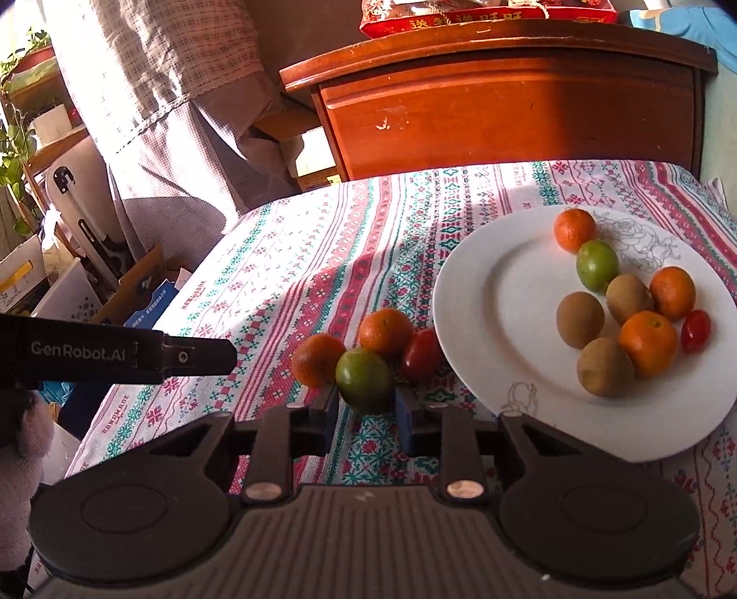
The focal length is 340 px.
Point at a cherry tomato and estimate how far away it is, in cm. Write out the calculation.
Position in the image: (421, 356)
Edge pixels: (409, 380), (436, 336)
Apparent size = √((436 − 409)² + (380 − 336)²) = 52 px
Actual size ≈ 2.7 cm
Depth = focal length × actual size ÷ apparent size = 340 × 2.7 ÷ 52 = 17.7 cm
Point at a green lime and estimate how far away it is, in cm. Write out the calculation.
Position in the image: (363, 379)
Edge pixels: (364, 349), (364, 414)
Apparent size = 414 − 349 = 65 px
Actual size ≈ 2.8 cm
Depth = focal length × actual size ÷ apparent size = 340 × 2.8 ÷ 65 = 14.6 cm
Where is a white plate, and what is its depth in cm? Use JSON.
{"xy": [498, 295], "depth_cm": 19.8}
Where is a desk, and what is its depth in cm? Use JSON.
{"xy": [285, 272], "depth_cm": 30.0}
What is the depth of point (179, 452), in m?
0.070
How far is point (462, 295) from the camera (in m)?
0.197
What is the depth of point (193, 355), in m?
0.142
